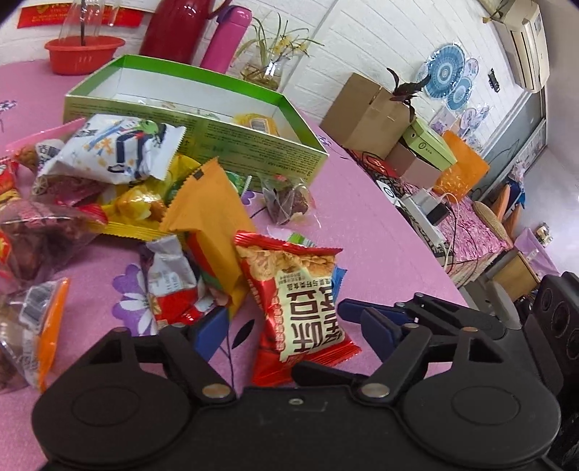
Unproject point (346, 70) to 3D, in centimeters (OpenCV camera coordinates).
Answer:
(17.0, -59.8, 75.5)

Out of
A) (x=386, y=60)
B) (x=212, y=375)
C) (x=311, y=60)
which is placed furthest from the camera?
(x=386, y=60)

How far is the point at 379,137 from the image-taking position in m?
0.87

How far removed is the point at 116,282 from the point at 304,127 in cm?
28.3

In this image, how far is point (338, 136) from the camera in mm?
849

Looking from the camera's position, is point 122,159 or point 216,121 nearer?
point 122,159

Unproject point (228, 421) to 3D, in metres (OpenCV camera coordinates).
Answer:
(-0.015, 0.038, 0.049)

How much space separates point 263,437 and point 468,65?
1.53 m

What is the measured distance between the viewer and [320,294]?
6.17 inches

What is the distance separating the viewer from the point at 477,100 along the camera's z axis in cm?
114.2

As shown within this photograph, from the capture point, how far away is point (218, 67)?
460 millimetres

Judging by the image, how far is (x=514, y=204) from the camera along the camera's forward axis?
7.438ft

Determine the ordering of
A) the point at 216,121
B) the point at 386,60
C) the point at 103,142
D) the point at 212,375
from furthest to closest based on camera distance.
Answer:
the point at 386,60, the point at 216,121, the point at 103,142, the point at 212,375

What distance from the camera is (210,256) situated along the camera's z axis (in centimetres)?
13.6

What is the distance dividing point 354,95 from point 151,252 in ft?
2.82

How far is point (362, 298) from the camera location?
25.5cm

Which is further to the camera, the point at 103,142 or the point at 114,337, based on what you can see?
the point at 103,142

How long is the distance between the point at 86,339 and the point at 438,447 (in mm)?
167

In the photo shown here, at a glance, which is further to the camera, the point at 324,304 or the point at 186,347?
the point at 324,304

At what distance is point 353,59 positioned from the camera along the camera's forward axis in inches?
28.64

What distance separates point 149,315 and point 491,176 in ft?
9.69

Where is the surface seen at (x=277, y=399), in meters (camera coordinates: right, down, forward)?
(-0.005, 0.036, 0.057)

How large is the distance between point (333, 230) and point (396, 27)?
874 mm
